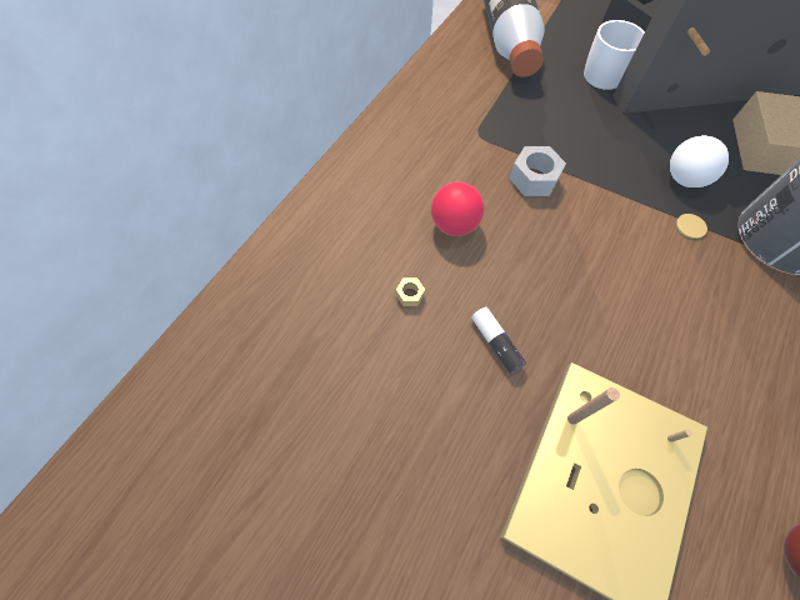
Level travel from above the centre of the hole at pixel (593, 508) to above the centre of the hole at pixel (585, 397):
0.070m
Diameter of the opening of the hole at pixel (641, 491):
0.028m
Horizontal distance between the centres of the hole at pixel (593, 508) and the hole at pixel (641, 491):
0.033m
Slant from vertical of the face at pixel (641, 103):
0°
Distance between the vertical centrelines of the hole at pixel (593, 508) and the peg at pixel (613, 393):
0.055m
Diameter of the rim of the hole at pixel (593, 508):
0.006m
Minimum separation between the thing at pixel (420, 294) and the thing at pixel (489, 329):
0.041m
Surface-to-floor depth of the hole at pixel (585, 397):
0.006m
